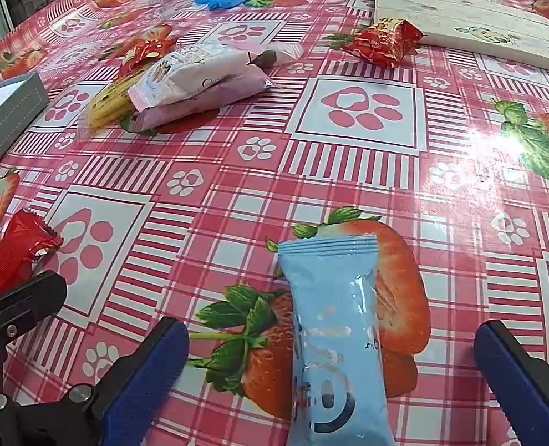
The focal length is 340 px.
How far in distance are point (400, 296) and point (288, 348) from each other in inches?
1.70

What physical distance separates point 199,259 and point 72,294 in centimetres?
6.4

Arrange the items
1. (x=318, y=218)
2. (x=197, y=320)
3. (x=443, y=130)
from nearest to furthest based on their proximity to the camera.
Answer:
(x=197, y=320) → (x=318, y=218) → (x=443, y=130)

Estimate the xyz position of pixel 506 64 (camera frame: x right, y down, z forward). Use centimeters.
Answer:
(18.7, -13.5, 21.4)

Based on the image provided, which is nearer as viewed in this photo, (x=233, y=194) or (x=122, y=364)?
(x=122, y=364)

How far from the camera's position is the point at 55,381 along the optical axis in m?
0.107

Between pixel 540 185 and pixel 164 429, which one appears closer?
pixel 164 429

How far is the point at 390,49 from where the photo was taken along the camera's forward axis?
0.190 metres

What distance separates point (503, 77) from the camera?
0.200 metres

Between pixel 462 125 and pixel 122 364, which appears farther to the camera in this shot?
pixel 462 125

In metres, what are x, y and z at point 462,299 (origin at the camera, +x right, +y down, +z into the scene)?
(0.067, 0.028, 0.108)

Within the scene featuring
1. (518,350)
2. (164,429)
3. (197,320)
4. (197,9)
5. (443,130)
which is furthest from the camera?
(197,9)

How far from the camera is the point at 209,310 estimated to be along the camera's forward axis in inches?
4.72

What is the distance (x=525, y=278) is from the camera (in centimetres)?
10.7

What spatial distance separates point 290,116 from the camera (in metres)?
0.183

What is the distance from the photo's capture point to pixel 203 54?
0.584 ft

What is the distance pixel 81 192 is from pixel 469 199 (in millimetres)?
200

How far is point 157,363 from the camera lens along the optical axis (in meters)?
0.089

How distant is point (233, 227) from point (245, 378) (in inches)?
2.42

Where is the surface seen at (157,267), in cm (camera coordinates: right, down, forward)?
(-4.8, 1.8, 13.4)

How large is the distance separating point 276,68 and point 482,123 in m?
0.140

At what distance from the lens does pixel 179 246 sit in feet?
0.456

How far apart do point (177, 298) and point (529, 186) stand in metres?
0.168
